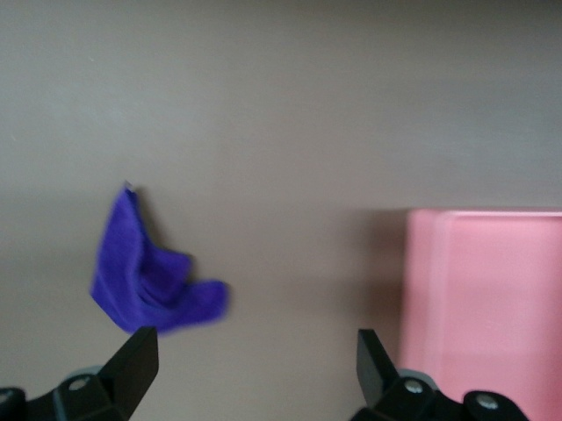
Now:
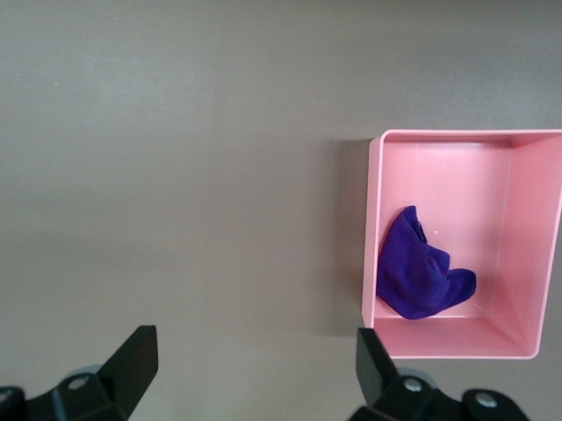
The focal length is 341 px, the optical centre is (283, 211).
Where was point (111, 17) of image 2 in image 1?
[85, 54]
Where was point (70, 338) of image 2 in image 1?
out of view
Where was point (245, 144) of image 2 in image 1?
[254, 216]
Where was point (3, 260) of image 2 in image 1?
out of view
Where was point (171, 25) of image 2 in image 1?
[163, 66]
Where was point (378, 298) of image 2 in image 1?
hidden
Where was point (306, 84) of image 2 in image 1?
[333, 143]
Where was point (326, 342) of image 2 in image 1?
out of view
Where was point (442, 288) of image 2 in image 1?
hidden
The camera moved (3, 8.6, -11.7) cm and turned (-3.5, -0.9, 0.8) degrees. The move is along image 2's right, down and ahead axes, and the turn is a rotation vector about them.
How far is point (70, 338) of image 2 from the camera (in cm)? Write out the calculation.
Match in image 1: out of view, so can't triangulate
Depth ≈ 60.1 cm
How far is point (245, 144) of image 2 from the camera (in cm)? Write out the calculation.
Match in image 1: (254, 216)
Lens distortion: small
Without the rotation = (254, 216) rotated by (3.5, 0.9, -0.8) degrees = (259, 196)
Disparity in y = 196 - 144 = 52 px
Pixels from centre = 196 - 211 = -15 px
Depth = (focal length · move down - pixels from centre · move ahead) / disparity = (341 · 8.6 - (-15) · (-11.7)) / 52 = (2932.6 - 175.5) / 52 = 2757.1 / 52 = 53.0 cm
